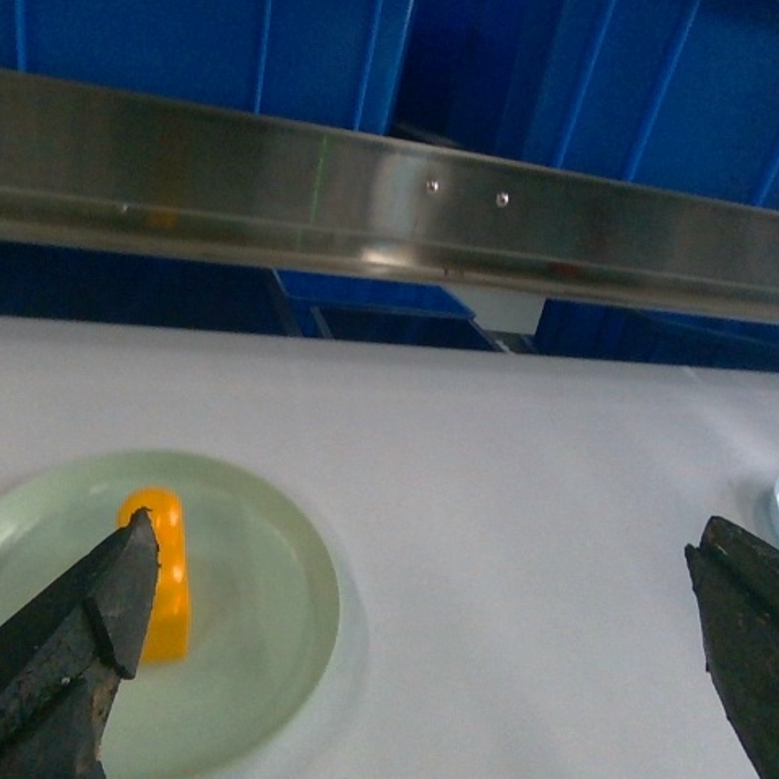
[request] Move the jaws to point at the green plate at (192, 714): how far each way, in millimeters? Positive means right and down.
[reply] [-80, 179]
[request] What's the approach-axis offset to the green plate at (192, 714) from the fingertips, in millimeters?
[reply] 96
